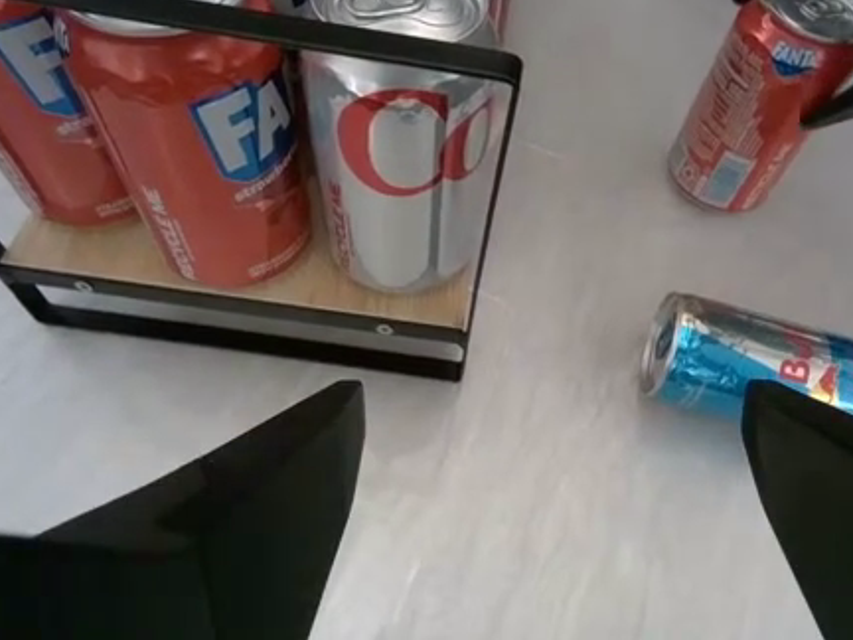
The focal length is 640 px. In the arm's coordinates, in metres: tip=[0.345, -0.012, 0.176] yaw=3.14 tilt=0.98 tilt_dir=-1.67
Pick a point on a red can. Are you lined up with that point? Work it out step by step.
Red can: at (765, 68)
Spot straight below the gripper: (449, 605)
Offset right in the picture ≈ 0.132 m
Offset up in the picture ≈ 0.216 m
Picture right, in the arm's axes = (cos(yaw), sin(yaw)) = (cos(3.14), sin(3.14)) = (-1.000, 0.002)
Picture up, in the arm's axes = (-sin(yaw), cos(yaw)) = (-0.002, -1.000)
Move = offset right × picture right + offset up × picture up = 0.132 × (-1.000, 0.002) + 0.216 × (-0.002, -1.000) = (-0.132, -0.216) m
New position = tip + move = (0.345, -0.012) + (-0.132, -0.216) = (0.213, -0.228) m
Distance to move = √((-0.132)² + (-0.216)²) = 0.253 m
Lined up (within 0.02 m)? 0.253 ≥ 0.02, so no
